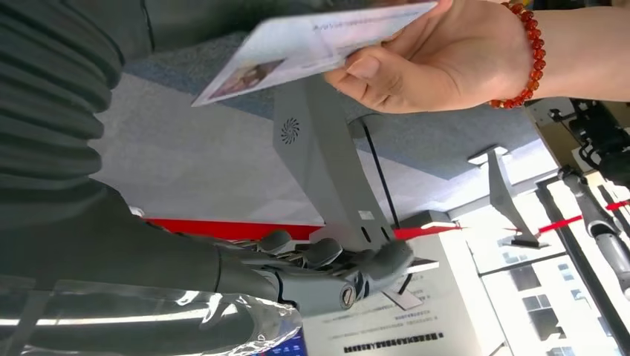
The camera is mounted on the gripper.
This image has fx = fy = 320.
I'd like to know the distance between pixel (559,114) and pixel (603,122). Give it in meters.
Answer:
0.21 meters
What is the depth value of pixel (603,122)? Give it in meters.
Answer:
1.45 meters
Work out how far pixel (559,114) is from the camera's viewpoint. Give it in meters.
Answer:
1.64 meters
